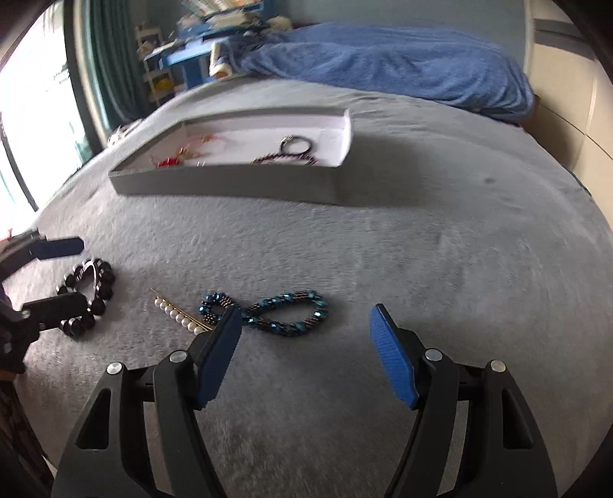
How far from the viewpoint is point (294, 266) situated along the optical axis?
155 millimetres

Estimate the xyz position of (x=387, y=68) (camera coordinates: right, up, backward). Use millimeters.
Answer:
(310, 675, -633)

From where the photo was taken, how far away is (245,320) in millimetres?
126

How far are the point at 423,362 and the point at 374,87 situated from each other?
92.0 cm

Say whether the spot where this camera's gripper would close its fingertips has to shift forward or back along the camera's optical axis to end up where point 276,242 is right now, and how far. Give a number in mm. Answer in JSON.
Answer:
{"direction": "forward", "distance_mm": 41}

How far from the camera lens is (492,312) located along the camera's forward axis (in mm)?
118

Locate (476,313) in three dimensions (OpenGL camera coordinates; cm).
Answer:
(11.2, -4.1, -12.0)

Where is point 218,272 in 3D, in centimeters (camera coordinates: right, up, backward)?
(-5.8, -1.4, -15.3)

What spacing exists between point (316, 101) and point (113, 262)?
1.652 ft

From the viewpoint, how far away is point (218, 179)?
0.196 m

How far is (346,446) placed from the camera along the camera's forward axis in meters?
0.080

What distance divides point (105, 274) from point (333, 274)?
0.186 m

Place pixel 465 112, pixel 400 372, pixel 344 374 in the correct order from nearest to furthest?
pixel 400 372 < pixel 344 374 < pixel 465 112

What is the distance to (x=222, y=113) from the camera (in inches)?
12.66

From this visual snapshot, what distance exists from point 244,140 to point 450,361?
0.340m

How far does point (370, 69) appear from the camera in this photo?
0.659m

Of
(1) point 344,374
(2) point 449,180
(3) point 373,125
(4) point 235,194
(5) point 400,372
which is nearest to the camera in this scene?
(5) point 400,372

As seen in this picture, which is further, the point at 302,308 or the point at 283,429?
the point at 302,308

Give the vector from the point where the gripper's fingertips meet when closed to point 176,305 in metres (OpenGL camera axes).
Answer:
(-0.085, 0.001, -0.007)

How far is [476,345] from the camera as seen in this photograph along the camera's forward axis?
0.106 meters

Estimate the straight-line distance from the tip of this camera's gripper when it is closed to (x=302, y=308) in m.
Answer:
0.006

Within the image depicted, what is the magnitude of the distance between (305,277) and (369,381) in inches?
2.94

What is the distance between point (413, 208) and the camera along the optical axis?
19.2 centimetres

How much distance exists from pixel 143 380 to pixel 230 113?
37.9cm

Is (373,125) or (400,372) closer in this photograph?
(400,372)

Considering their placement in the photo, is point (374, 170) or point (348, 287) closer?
point (348, 287)

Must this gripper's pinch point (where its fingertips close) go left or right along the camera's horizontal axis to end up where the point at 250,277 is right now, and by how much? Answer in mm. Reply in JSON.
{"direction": "left", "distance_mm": 36}
